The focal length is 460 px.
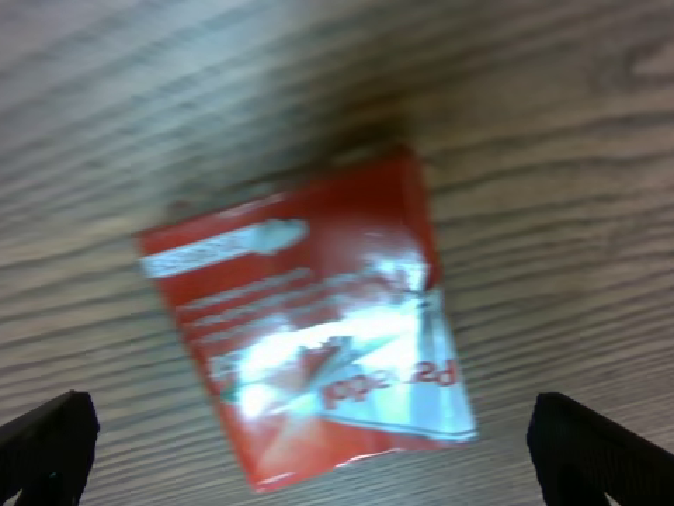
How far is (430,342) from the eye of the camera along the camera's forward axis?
121 millimetres

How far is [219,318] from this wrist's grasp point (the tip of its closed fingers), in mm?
34

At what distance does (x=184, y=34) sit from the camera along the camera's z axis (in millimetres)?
114

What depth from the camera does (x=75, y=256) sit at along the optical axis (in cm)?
13.5

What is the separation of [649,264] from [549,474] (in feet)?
0.306

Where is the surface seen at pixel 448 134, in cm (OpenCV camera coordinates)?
(3.1, -3.3, 13.0)

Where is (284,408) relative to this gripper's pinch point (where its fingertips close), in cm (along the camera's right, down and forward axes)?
(-0.8, 0.8, 3.0)

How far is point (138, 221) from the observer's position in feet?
0.435

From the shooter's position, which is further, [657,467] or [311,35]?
[311,35]

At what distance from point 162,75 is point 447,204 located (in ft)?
0.289

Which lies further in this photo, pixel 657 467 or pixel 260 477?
pixel 260 477

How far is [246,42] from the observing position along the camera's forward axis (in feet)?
0.381

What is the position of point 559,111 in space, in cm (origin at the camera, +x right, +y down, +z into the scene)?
(6.1, -3.9, 13.0)

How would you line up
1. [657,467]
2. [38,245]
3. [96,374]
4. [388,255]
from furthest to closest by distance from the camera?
1. [96,374]
2. [38,245]
3. [388,255]
4. [657,467]

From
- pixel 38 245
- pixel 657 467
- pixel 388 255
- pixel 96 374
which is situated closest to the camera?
pixel 657 467

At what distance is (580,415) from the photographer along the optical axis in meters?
0.082

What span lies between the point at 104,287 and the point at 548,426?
127 mm

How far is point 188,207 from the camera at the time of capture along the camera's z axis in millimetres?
132

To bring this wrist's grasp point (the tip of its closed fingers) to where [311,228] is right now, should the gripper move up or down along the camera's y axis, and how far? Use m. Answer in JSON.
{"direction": "up", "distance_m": 0.040}

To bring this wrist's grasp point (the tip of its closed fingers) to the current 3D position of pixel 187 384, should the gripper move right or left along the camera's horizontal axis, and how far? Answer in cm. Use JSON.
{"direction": "left", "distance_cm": 4.6}

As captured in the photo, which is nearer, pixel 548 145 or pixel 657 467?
pixel 657 467

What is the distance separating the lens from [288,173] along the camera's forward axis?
130mm

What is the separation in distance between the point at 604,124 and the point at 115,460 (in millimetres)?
201

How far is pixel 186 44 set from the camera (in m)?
0.115

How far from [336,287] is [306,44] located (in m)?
0.063

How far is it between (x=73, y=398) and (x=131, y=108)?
0.076 m

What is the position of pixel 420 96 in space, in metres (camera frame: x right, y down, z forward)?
(0.022, -0.043, 0.125)
